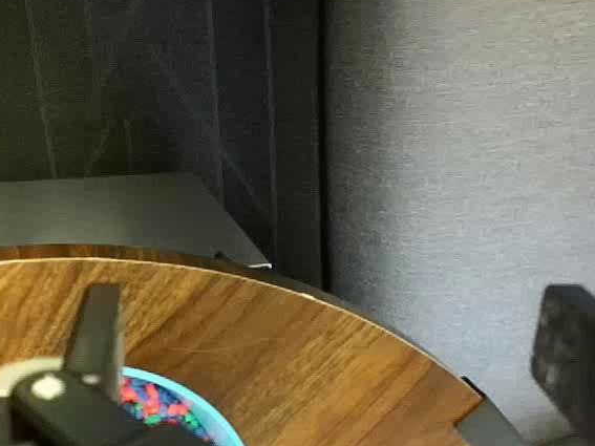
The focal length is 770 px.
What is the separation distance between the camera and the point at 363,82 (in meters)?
0.788

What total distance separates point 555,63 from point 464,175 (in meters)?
0.135

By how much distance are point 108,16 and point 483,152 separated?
0.417 metres

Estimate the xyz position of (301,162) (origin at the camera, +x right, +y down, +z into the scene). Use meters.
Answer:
(0.003, -0.074, 0.946)

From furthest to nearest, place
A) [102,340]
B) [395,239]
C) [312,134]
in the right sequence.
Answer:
[312,134] → [395,239] → [102,340]

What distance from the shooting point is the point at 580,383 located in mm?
151

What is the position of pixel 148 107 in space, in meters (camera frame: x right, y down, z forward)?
(-0.171, -0.132, 0.867)

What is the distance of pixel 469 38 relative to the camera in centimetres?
75.4

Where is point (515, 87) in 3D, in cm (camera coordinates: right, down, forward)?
(20.6, -13.0, 78.4)

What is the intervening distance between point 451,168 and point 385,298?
0.151m

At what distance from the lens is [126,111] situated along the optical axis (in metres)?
0.861

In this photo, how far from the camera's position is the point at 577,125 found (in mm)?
818

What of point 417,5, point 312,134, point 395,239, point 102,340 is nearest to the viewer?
point 102,340

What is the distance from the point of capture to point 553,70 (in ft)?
2.595

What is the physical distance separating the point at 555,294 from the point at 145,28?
748mm

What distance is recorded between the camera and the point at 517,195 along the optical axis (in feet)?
2.703

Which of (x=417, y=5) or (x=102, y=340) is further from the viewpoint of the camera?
(x=417, y=5)

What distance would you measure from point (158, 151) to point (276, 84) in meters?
0.158

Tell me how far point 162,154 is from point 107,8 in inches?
6.90

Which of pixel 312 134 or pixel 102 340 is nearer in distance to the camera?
pixel 102 340

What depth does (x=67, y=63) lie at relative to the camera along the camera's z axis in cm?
82.4

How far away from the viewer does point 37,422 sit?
103mm
